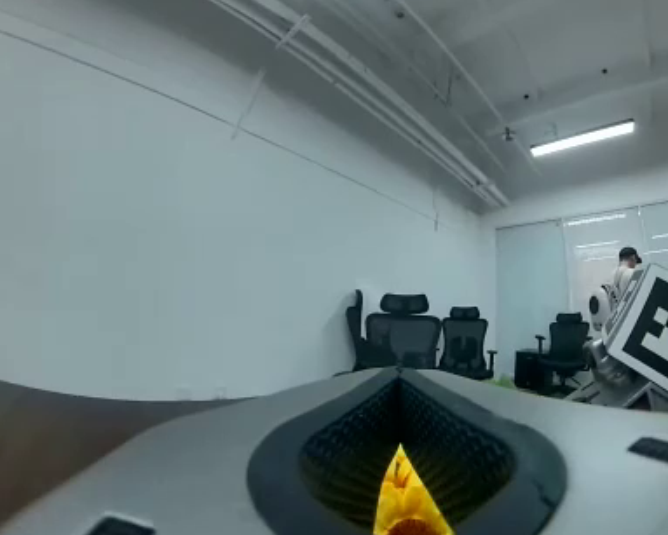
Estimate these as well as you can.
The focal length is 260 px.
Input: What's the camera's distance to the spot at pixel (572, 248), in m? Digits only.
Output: 2.543
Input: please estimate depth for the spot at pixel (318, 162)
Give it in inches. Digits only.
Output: 82.9
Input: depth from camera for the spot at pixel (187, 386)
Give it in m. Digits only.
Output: 1.528
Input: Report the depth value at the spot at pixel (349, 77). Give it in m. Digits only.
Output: 1.742
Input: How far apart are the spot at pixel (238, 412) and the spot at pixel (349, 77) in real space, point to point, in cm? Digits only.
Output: 224.8
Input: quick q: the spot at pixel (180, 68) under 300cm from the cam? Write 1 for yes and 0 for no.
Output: 1
